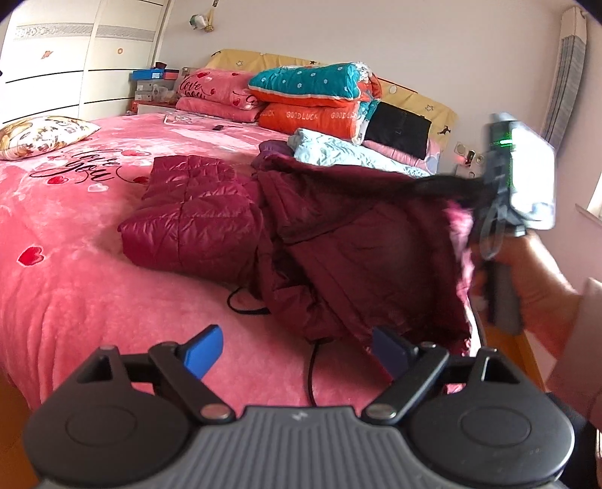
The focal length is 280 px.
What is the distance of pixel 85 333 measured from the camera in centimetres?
19.8

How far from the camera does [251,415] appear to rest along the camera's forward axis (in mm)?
58

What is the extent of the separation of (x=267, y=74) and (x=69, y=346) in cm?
160.6

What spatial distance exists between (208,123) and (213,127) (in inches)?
5.09

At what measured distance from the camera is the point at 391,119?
1383 millimetres

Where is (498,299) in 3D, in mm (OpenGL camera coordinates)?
(169, -30, -194)

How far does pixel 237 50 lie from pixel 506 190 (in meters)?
2.330

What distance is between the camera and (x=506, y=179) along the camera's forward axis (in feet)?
0.537

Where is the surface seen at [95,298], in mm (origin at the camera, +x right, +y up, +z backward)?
(-210, -36, -233)

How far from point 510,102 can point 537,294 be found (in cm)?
205.8

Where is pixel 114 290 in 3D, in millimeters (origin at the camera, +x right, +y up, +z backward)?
(-196, -28, -252)

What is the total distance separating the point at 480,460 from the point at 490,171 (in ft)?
0.686

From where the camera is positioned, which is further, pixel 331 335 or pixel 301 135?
pixel 301 135

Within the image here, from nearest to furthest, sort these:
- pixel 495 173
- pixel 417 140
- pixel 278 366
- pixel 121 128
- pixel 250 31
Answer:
pixel 495 173 → pixel 278 366 → pixel 121 128 → pixel 417 140 → pixel 250 31

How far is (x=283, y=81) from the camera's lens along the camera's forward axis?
4.157 feet

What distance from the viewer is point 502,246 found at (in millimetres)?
185

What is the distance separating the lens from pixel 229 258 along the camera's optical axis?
11.53 inches

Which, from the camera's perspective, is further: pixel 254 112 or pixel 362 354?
pixel 254 112

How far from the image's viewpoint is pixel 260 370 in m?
0.235

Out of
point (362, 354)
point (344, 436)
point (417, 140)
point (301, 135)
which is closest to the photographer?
point (344, 436)

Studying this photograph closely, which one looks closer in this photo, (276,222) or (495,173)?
(495,173)

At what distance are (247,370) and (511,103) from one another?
7.278ft

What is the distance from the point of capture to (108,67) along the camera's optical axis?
4.913 ft
